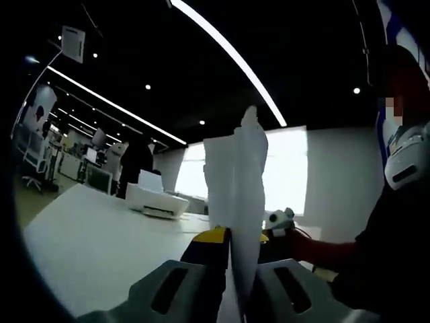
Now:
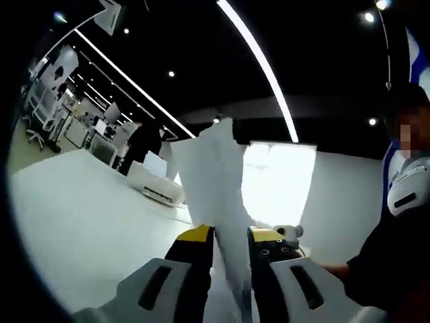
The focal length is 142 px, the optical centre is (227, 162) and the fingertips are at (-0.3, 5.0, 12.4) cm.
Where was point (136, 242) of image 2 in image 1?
[142, 264]
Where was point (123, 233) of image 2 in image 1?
[129, 258]
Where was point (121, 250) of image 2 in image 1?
[129, 274]
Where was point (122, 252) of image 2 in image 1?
[130, 276]
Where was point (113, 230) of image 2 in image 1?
[119, 257]
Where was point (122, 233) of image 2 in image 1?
[128, 258]
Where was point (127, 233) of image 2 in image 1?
[133, 257]
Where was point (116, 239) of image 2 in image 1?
[123, 265]
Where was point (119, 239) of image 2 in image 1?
[126, 264]
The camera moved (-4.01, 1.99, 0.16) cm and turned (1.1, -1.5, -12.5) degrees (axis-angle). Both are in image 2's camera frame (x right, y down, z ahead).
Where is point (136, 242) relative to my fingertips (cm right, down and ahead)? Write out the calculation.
Match in image 1: (142, 264)
Lens distortion: too large to triangulate
Depth by eye ~ 21.3 cm
Right of the camera ~ -18.8 cm
Down from the camera ~ 16.6 cm
Offset = (right, down, depth) - fingertips = (-18.8, 16.6, 21.3) - (-0.3, 5.0, 12.4) = (-18.5, 11.6, 8.9) cm
Would the fingertips close on that exact spot? no
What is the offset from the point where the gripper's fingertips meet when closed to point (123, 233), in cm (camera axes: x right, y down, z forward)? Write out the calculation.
Match in image 1: (129, 258)
Lens distortion: too large to triangulate
Depth by eye ~ 21.0 cm
Right of the camera ~ -21.9 cm
Down from the camera ~ 15.0 cm
Offset = (right, down, depth) - fingertips = (-21.9, 15.0, 21.0) - (-0.3, 5.0, 12.4) = (-21.6, 10.0, 8.6) cm
Would the fingertips close on that exact spot? no
